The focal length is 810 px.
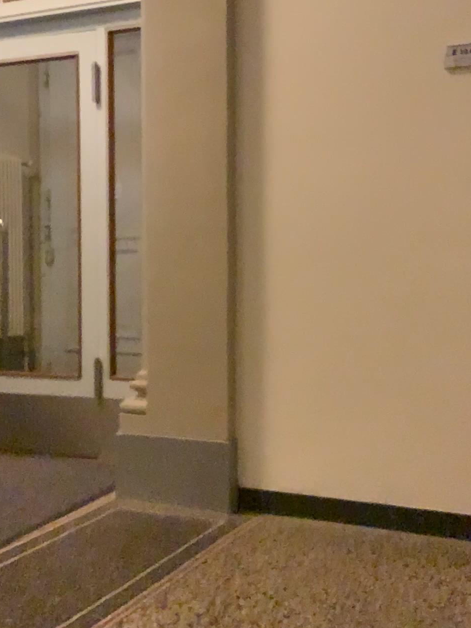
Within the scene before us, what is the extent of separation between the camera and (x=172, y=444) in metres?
3.36

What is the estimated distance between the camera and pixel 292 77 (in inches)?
123

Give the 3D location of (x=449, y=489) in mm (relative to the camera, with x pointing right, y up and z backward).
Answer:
(785, -644, -2970)

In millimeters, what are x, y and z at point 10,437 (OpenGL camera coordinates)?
(-1189, -651, -4341)

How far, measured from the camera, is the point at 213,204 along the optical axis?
10.6 ft

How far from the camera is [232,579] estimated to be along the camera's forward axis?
254 centimetres

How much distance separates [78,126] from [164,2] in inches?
39.4

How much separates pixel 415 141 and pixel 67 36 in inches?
82.5

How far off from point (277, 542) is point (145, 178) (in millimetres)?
1544

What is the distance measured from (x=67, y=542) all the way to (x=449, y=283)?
1648mm

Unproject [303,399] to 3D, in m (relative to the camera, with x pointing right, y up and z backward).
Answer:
(0.27, -0.34, -3.19)

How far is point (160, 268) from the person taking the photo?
11.0 ft

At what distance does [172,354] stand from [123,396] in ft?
2.82

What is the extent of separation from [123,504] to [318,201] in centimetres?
145

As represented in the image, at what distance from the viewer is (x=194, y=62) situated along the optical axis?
323 cm

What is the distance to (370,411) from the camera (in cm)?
308

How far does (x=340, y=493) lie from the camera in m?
3.13

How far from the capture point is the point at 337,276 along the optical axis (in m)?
3.11
